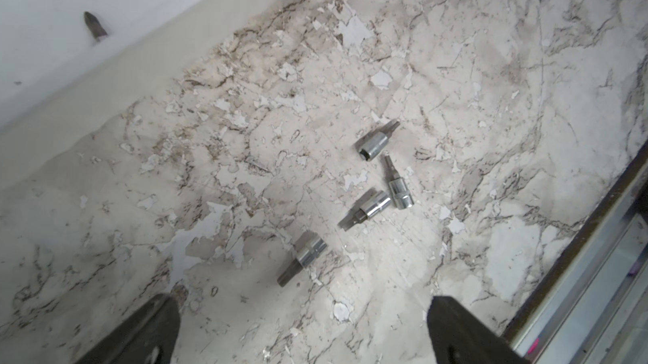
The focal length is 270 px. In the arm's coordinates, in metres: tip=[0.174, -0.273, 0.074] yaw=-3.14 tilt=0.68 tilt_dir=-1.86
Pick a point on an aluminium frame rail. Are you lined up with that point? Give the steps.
Aluminium frame rail: pixel (580, 263)
Spot straight below the gripper: (276, 268)
Offset right in the image ≈ 0.228 m
Offset up in the image ≈ -0.007 m
Image right, in the arm's axes = (cos(yaw), sin(yaw)) = (cos(-3.14), sin(-3.14)) = (-1.000, -0.002)
Image up, in the arm's axes = (-sin(yaw), cos(yaw)) = (0.002, -1.000)
Move = offset right × image right + offset up × image up = 0.228 × (-1.000, -0.002) + (-0.007) × (0.002, -1.000) = (-0.228, 0.007) m
Goal = tip + move = (0.174, -0.273) + (-0.228, 0.007) = (-0.054, -0.266) m
Length of the move = √((-0.228)² + 0.007²) = 0.228 m
Lined up (within 0.02 m)? 0.228 ≥ 0.02, so no
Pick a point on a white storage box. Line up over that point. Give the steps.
White storage box: pixel (16, 13)
Spot straight below the gripper: (276, 268)
Offset right in the image ≈ -0.138 m
Offset up in the image ≈ 0.125 m
Image right, in the arm's axes = (cos(yaw), sin(yaw)) = (cos(-3.14), sin(-3.14)) = (-1.000, -0.002)
Image up, in the arm's axes = (-sin(yaw), cos(yaw)) = (0.002, -1.000)
Move = offset right × image right + offset up × image up = -0.138 × (-1.000, -0.002) + 0.125 × (0.002, -1.000) = (0.138, -0.125) m
Goal = tip + move = (0.174, -0.273) + (0.138, -0.125) = (0.312, -0.398) m
Length of the move = √(0.138² + (-0.125)²) = 0.186 m
Lined up before the move (within 0.02 m)? 0.186 ≥ 0.02, so no
